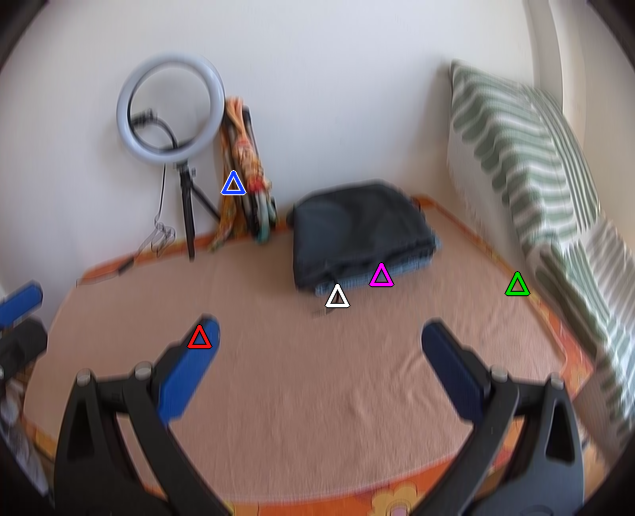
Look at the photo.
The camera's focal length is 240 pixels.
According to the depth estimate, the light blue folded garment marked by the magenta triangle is 16.2 inches from the camera.
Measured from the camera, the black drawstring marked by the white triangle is 14.8 inches away.
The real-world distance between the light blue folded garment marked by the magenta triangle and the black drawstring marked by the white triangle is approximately 3.5 inches.
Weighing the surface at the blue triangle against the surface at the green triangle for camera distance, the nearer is the surface at the green triangle.
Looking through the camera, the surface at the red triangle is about 3.5 inches away.
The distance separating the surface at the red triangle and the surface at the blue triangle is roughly 19.6 inches.
